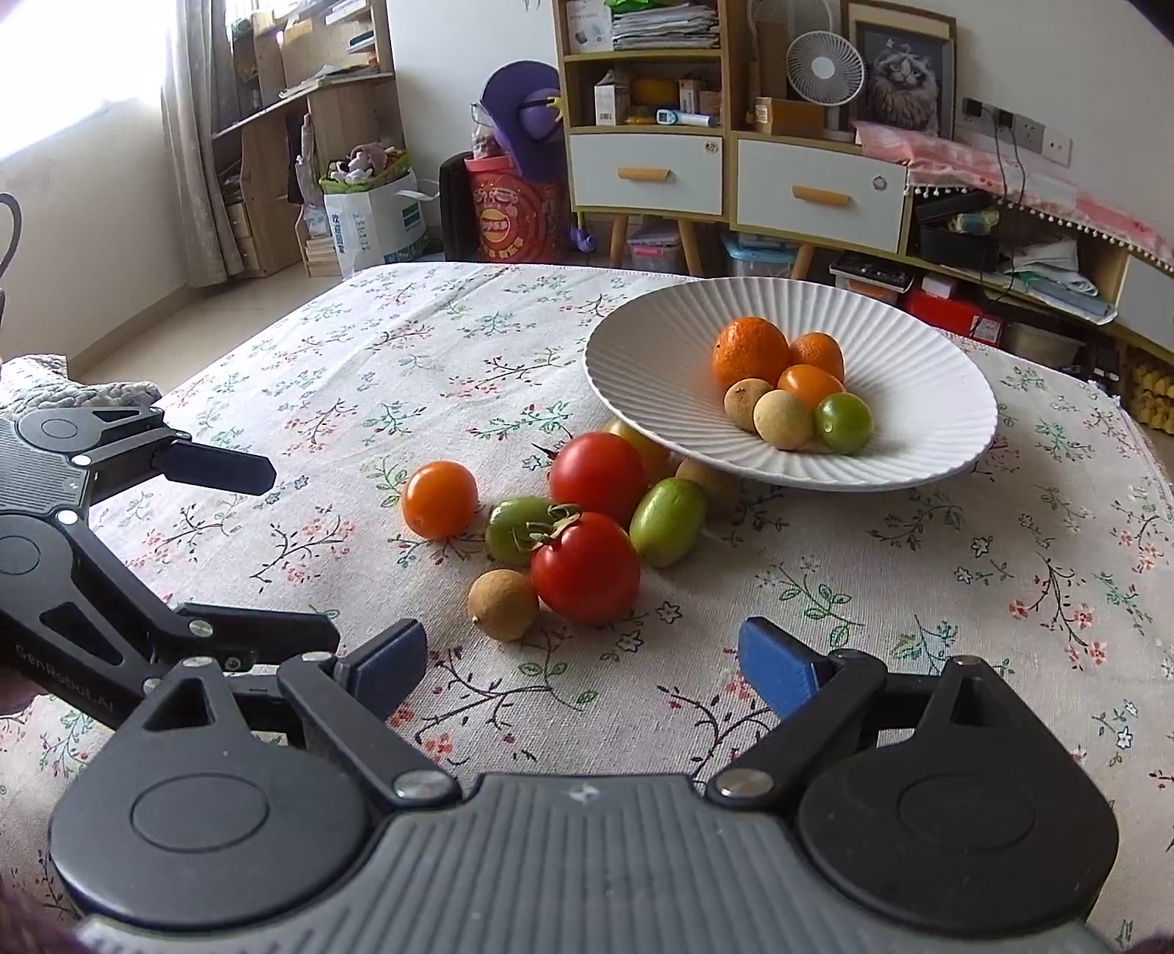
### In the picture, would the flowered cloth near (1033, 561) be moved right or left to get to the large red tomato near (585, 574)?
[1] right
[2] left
2

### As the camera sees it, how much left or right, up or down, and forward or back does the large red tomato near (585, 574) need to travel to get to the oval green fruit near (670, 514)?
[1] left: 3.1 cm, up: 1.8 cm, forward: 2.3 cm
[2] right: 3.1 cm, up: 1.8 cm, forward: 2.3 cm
2

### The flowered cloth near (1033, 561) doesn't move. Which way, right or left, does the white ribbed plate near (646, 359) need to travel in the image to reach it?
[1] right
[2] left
1

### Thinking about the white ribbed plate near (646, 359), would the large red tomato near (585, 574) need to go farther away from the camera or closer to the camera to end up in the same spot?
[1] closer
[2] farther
2

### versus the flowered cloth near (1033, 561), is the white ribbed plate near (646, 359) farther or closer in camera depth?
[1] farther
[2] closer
1

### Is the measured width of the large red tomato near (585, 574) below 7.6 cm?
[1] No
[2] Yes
2

